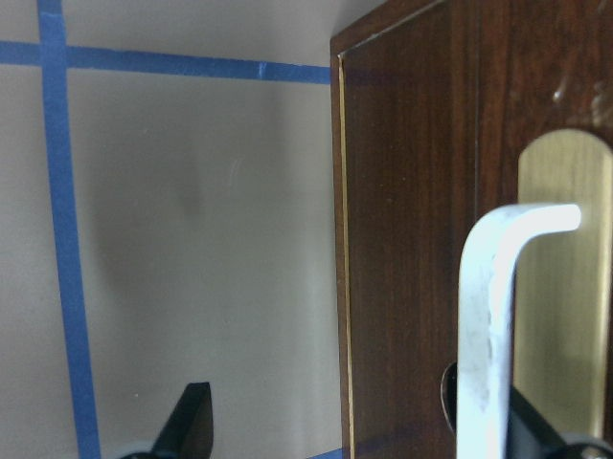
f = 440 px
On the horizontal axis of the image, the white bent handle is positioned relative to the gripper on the right.
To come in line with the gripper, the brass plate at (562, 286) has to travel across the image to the left.
